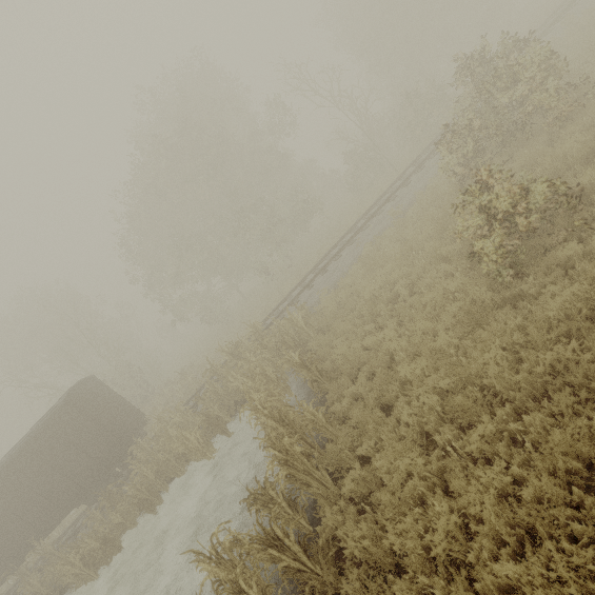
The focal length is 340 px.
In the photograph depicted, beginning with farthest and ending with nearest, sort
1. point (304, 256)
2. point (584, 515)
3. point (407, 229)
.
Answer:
1. point (304, 256)
2. point (407, 229)
3. point (584, 515)

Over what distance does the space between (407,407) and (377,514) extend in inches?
76.8

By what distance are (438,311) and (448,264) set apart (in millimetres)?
1805

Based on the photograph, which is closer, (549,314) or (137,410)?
(549,314)

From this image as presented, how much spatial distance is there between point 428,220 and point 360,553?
34.4 ft

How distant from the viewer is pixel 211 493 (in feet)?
36.4

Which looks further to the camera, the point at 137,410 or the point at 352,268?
the point at 137,410

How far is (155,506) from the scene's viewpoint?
510 inches

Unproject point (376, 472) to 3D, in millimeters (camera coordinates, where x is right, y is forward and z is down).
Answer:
(1465, 6373, 3262)

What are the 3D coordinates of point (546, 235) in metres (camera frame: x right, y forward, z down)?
(5.11, 7.10, -1.29)

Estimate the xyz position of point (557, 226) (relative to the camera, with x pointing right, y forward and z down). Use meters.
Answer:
(5.17, 6.86, -1.41)

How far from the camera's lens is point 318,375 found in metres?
9.30

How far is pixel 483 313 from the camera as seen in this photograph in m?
6.68

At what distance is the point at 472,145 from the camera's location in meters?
11.3

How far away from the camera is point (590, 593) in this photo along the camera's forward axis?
334 cm

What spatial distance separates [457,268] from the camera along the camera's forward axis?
9068 mm

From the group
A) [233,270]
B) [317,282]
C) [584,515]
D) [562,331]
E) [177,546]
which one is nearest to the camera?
[584,515]

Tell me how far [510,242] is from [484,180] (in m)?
1.49

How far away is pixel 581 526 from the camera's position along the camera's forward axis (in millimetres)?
3692

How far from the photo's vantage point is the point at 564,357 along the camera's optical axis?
4.84m

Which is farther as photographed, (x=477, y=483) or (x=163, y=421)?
(x=163, y=421)

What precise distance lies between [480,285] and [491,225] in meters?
1.33

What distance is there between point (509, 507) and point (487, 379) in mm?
1770
